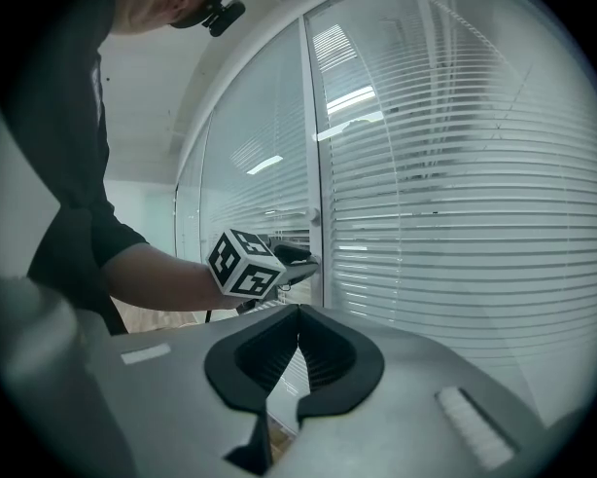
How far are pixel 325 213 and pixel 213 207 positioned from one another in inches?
26.03

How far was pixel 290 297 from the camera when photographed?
1.238ft

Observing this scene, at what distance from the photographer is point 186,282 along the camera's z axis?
174 millimetres

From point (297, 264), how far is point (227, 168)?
59.8 cm

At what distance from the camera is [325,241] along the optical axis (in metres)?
0.306

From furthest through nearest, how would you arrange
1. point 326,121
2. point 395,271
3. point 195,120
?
point 195,120 → point 326,121 → point 395,271

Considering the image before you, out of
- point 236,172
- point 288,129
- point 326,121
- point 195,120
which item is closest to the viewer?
point 326,121

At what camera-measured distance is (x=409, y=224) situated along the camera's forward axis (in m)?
0.203

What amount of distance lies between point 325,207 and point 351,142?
0.146 metres

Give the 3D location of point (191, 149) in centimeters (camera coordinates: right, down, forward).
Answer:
(-122.4, -101.0, 130.7)

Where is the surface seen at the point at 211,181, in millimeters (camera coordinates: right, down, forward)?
(-498, -326, 742)

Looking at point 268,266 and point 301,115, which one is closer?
point 268,266

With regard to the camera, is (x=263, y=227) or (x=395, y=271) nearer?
(x=395, y=271)

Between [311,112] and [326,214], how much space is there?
0.273 meters

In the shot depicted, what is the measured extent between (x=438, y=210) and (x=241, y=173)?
0.591 meters

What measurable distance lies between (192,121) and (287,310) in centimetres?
292.0

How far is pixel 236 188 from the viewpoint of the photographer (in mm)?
540

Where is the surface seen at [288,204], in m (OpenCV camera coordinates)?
(-0.026, -0.087, 0.368)

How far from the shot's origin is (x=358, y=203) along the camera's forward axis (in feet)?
0.845

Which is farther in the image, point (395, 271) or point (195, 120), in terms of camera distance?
point (195, 120)

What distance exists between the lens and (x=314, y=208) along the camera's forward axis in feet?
1.009

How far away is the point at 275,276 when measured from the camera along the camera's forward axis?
0.628 feet

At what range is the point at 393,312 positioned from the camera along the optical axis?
220mm
